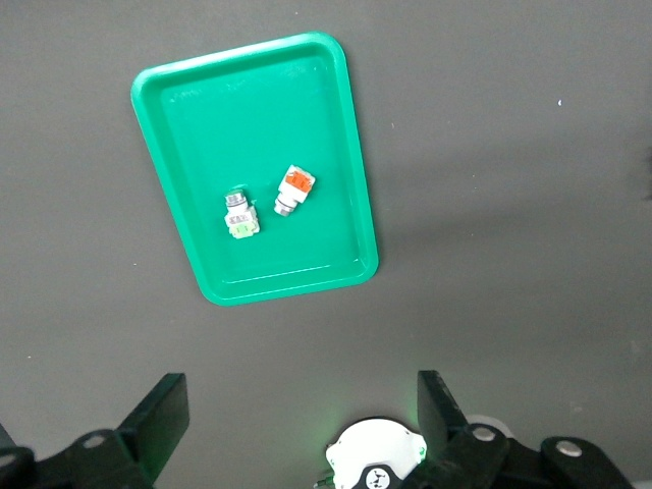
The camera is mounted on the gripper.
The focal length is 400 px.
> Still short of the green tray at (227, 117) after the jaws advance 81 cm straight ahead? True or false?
false
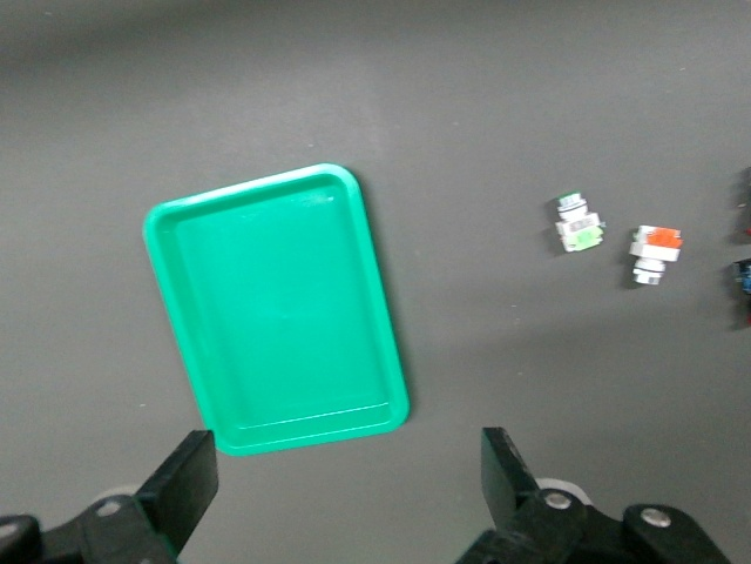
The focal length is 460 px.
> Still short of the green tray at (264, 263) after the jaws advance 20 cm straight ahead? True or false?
true
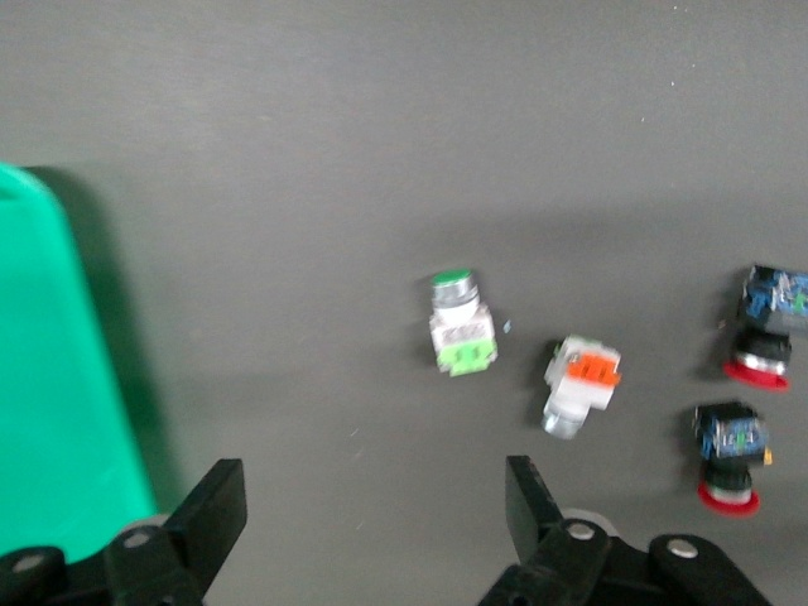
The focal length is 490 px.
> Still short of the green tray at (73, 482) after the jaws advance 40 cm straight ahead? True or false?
false
